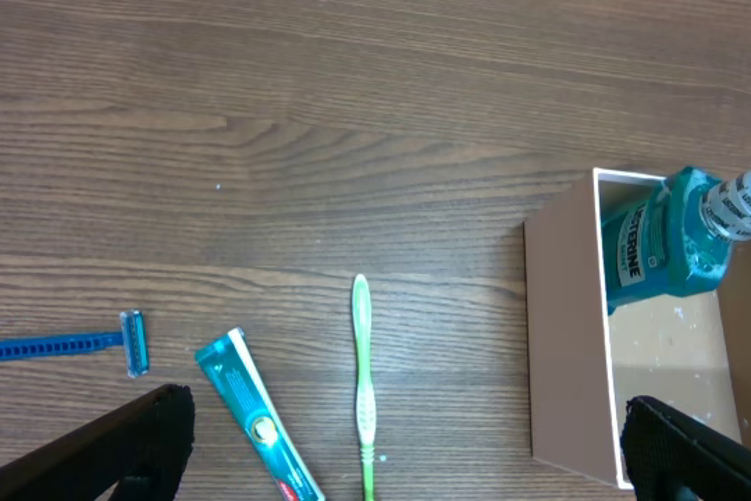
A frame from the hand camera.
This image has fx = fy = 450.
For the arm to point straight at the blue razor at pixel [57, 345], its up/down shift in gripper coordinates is 0.11 m down.
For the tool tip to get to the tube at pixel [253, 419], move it 0.10 m to the left, 0.15 m down and 0.14 m forward.
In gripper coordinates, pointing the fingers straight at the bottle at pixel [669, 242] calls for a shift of 0.15 m to the right and 0.04 m down.
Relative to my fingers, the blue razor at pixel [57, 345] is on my left.
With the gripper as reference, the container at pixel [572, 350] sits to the right.
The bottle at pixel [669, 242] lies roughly 0.22 m from the fingertips.
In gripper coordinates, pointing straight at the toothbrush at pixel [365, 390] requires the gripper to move down.
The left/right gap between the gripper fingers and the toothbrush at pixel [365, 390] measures 0.03 m to the left.
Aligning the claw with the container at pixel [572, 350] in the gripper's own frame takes 0.11 m to the right and 0.11 m down.
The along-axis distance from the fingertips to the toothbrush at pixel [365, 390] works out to 0.17 m.
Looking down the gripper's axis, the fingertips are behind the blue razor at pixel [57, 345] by 0.16 m.
